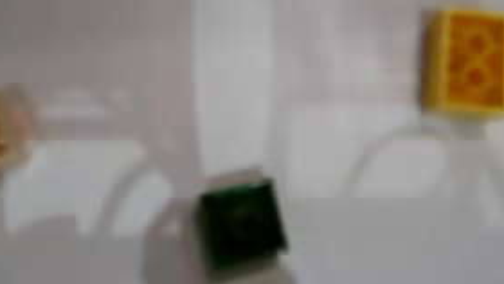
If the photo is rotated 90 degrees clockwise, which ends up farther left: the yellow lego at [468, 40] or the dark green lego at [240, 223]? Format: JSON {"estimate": "the dark green lego"}
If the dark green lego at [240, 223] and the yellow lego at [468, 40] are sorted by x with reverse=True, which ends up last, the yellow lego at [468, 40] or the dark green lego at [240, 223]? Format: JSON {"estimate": "the dark green lego"}
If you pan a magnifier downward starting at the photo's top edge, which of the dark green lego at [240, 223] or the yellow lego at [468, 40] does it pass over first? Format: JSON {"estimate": "the yellow lego"}
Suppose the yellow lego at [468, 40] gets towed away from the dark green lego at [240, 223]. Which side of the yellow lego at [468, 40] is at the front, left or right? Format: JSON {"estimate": "right"}
